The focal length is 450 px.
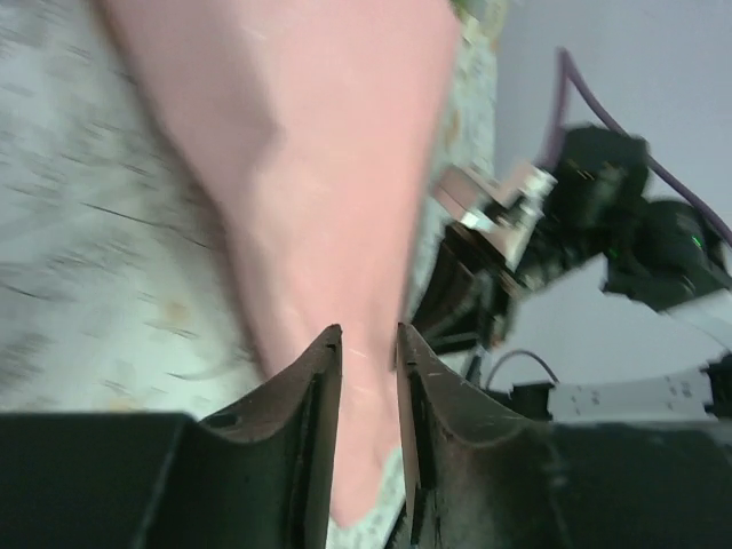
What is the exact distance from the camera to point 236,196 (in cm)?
15.0

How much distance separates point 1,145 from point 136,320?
0.066 meters

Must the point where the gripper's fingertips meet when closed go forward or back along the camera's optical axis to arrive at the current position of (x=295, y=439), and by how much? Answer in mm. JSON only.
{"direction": "back", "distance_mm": 79}

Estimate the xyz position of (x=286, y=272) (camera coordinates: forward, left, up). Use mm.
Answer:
(177, 34, 1)

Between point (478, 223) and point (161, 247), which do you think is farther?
point (478, 223)

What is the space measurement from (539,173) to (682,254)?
143 mm

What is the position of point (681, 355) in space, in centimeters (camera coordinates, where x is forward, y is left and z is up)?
(85.6, -59.5, -15.3)

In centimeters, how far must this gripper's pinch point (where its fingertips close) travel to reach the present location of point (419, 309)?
21.9

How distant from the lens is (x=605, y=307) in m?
0.873

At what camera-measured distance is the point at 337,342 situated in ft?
0.444

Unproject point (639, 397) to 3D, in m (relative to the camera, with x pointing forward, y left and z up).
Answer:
(0.537, -0.323, -0.147)

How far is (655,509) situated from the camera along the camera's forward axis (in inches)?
1.16

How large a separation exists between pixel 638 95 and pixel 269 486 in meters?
0.857

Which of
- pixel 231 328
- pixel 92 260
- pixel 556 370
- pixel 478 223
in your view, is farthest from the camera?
pixel 556 370

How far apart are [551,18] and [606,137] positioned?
53.3 cm

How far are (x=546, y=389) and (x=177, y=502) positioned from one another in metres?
0.668

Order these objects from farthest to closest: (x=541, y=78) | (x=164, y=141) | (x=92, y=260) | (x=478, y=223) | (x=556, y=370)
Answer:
(x=556, y=370) > (x=541, y=78) > (x=478, y=223) > (x=164, y=141) > (x=92, y=260)

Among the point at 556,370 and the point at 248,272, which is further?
the point at 556,370

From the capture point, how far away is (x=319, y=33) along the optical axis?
159 mm

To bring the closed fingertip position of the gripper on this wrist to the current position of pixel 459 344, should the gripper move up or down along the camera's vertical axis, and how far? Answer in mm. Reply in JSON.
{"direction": "down", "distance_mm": 39}

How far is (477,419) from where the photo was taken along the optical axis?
0.073 m

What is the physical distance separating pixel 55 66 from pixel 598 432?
15.7cm

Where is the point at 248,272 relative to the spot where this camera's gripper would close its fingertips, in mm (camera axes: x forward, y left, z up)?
(26, 46, 21)

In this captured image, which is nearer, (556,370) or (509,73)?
(509,73)

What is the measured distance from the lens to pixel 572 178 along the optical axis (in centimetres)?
30.8

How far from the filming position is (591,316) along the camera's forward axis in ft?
2.922

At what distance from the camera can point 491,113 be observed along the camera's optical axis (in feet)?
2.433
